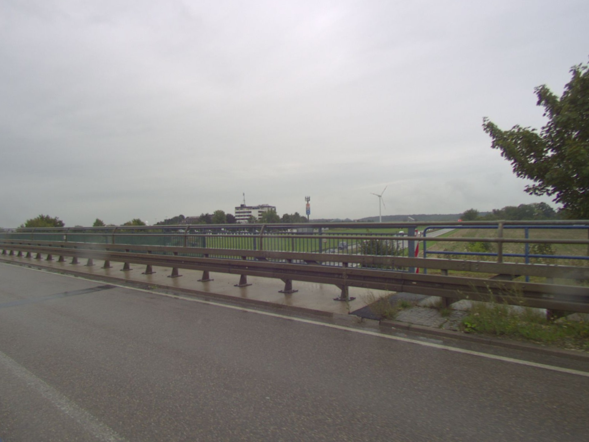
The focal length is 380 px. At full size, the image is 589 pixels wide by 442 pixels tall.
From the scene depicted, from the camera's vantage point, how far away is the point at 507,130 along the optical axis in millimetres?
12829

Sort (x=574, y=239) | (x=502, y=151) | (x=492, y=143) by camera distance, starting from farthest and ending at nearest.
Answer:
(x=492, y=143)
(x=502, y=151)
(x=574, y=239)

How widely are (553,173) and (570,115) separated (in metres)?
1.65

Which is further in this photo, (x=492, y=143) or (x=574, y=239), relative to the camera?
(x=492, y=143)

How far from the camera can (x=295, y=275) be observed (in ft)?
24.0

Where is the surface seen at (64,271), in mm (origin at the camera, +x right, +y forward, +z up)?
(-7966, 12659, -1696)

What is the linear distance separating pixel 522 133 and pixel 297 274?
8.79m

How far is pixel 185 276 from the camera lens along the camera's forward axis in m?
10.2

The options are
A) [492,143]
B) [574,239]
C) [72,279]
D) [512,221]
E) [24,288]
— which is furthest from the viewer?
[492,143]

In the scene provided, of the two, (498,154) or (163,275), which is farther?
(498,154)

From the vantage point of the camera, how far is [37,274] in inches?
467

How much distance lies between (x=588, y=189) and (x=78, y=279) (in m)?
14.3

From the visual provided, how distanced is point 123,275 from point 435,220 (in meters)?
8.49

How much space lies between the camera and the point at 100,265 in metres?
13.5

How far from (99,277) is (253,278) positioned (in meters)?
5.10

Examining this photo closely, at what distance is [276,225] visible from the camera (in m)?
8.24

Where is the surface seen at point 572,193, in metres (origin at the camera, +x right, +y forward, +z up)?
(8.04, 11.68, 0.77)

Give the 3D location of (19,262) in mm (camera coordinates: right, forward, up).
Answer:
(-11842, 15629, -1753)

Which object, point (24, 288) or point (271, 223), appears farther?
point (24, 288)

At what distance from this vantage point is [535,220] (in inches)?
212

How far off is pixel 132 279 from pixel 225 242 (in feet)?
11.7

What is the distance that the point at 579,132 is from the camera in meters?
12.1

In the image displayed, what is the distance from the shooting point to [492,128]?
1319cm
